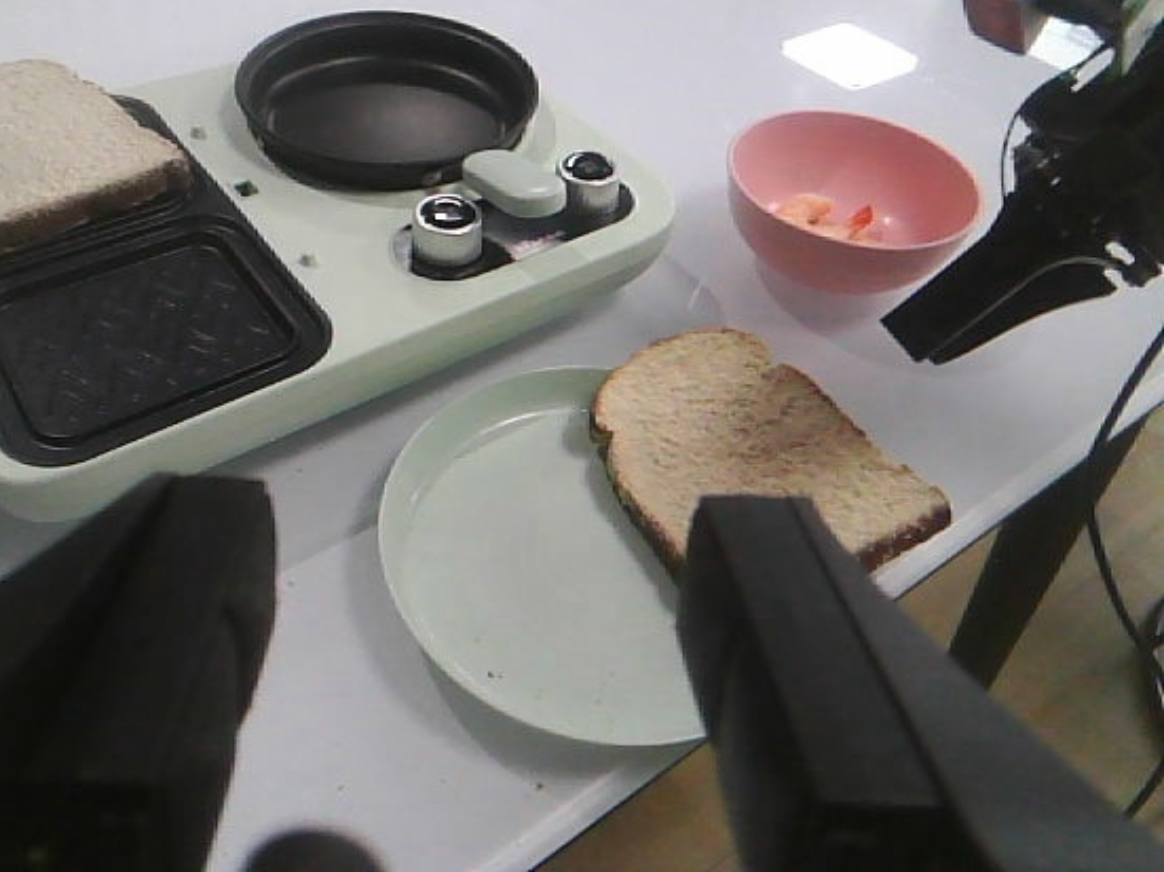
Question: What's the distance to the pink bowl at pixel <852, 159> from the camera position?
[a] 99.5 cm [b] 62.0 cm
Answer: [b] 62.0 cm

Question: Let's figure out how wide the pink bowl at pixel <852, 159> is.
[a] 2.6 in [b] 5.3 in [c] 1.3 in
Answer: [b] 5.3 in

